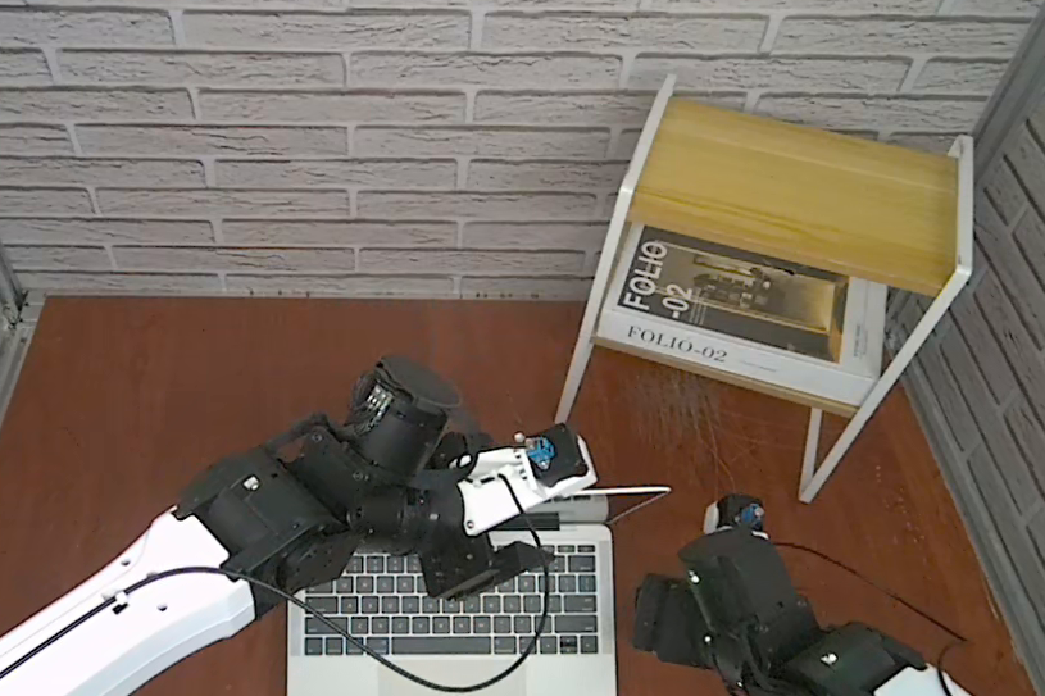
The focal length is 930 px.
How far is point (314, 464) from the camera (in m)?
0.55
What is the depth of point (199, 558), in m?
0.48
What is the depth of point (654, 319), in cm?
94.2
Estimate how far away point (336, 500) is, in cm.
54.0
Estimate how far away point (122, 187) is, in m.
1.13
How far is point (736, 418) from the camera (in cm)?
111.6
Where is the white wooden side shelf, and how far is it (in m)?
(858, 204), 0.867 m
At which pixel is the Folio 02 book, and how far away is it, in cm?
(685, 294), 96.2 cm
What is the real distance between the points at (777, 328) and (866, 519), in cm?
26.3
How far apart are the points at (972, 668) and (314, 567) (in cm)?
77.3
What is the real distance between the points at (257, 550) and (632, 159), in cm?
55.2
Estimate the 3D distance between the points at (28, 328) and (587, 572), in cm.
78.7
